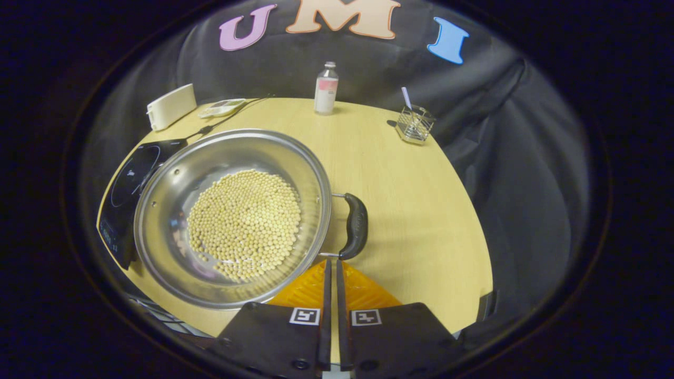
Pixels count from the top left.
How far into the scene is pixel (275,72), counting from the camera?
47.2 centimeters

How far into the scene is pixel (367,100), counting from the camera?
57.6 centimeters

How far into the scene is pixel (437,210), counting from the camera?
27.8 centimeters

